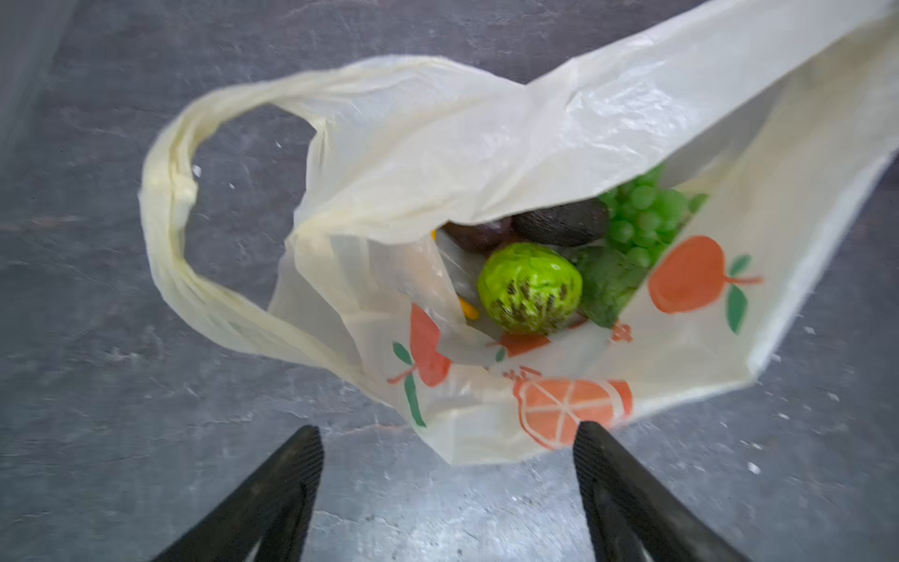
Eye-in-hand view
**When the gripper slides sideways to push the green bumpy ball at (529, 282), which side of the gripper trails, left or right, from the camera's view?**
left

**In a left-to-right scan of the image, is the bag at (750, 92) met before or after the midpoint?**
after

